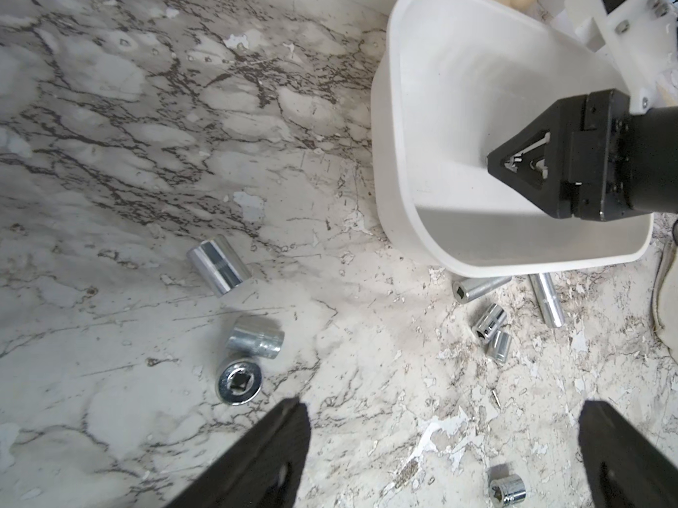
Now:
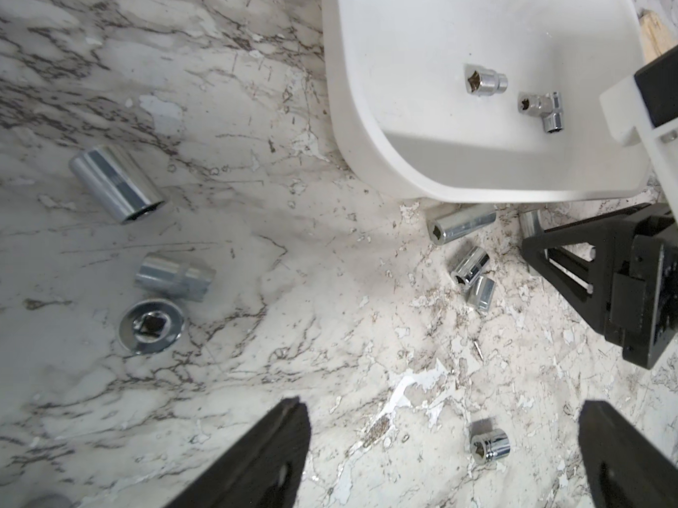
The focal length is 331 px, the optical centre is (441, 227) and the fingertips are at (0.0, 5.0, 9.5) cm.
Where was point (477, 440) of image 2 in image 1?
[495, 485]
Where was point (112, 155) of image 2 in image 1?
[218, 245]
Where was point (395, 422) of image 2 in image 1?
[422, 465]
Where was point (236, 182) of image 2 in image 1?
[300, 256]
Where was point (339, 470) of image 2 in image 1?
out of view
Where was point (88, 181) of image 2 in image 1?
[201, 265]
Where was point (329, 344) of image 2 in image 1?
[368, 393]
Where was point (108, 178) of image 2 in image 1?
[213, 262]
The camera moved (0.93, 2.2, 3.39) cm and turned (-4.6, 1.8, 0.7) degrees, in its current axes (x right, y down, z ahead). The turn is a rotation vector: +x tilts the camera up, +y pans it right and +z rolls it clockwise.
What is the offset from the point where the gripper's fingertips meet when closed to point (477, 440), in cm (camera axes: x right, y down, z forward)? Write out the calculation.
Same point in image 1: (495, 485)
Lens distortion: small
Corrected for the turn = (495, 485) rotated by (4.6, -1.8, -0.7) degrees = (484, 443)
Parallax in x = 484 - 477 = 7 px, too small to triangulate
Estimated depth: about 21.8 cm
Right of the camera: about 2.4 cm
Down from the camera: about 13.1 cm
Offset = (right, down, depth) - fingertips = (2.4, 13.1, 21.8) - (0.0, 5.0, 9.5) = (2.4, 8.1, 12.3) cm
Between the fingers? no
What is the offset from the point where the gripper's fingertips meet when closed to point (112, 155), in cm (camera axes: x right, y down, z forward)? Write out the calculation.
Same point in image 1: (218, 245)
Lens distortion: small
Corrected for the turn = (218, 245) rotated by (4.6, -1.8, -0.7) degrees = (203, 221)
Parallax in x = 203 - 112 = 91 px
Pixels from centre = 203 - 441 = -238 px
Depth = (focal length * move right - pixels from centre * move ahead) / parallax = (331 * 0.93 - (-238) * 3.39) / 91 = (307.83 - (-806.82)) / 91 = 1114.65 / 91 = 12.2 cm
Right of the camera: about -12.2 cm
Down from the camera: about -2.5 cm
Offset = (right, down, depth) - fingertips = (-12.2, -2.5, 12.2) - (0.0, 5.0, 9.5) = (-12.2, -7.5, 2.7) cm
Between the fingers? no
